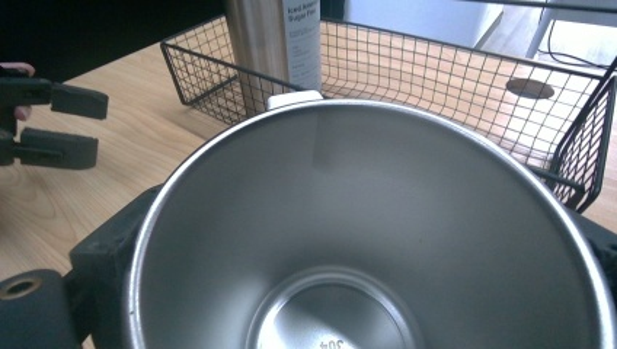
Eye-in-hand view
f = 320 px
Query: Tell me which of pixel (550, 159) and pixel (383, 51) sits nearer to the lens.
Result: Pixel (550, 159), I think.
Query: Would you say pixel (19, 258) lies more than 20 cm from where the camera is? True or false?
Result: true
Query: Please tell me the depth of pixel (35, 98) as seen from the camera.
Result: 24.6 cm, roughly.
